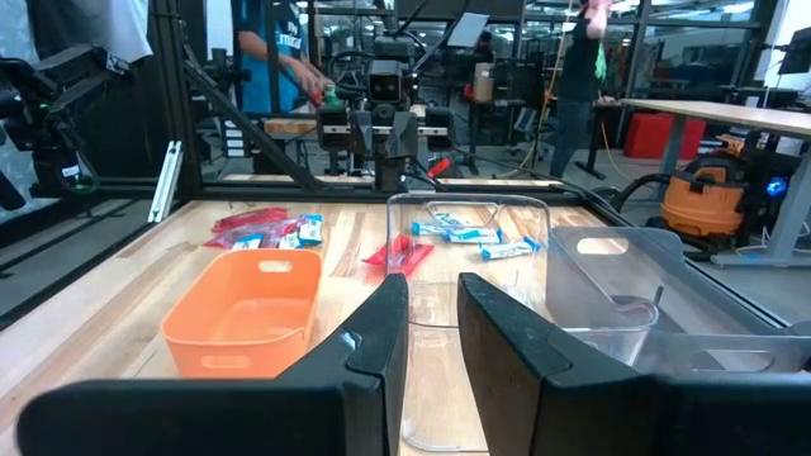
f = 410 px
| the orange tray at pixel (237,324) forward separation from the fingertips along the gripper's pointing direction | 235mm |
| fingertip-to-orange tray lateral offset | left by 168mm |
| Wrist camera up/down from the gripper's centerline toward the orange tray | down |
